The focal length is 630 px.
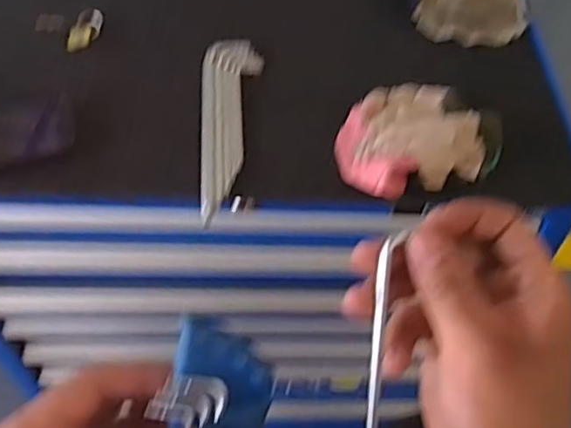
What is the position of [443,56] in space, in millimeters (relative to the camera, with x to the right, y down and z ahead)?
(189, -188, 719)

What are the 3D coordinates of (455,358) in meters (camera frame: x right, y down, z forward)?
(0.073, 0.061, 0.262)

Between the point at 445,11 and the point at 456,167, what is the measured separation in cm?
25.2

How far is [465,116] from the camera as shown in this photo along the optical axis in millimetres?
613

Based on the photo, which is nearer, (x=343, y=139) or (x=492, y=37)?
(x=343, y=139)

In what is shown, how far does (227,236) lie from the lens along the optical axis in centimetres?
76.5

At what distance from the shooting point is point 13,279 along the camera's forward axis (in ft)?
2.489

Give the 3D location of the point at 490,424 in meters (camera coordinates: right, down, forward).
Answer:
(0.084, 0.085, 0.253)

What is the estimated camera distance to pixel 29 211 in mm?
687

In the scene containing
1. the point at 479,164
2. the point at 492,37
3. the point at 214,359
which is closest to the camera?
the point at 214,359

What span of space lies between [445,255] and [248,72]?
0.445m

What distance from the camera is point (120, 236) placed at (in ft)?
2.473

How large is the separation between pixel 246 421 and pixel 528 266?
0.142 m

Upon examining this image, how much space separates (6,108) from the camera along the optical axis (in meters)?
0.615

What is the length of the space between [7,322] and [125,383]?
1.965 ft

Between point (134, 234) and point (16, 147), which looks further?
point (134, 234)

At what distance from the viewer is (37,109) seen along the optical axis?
2.033 feet

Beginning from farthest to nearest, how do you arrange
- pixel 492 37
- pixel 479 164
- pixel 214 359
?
pixel 492 37 > pixel 479 164 > pixel 214 359

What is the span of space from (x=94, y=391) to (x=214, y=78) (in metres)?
0.439

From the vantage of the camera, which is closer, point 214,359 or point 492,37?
point 214,359

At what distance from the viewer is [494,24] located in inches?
28.44

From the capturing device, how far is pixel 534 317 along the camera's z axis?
264 mm

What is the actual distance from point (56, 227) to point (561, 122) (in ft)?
1.824
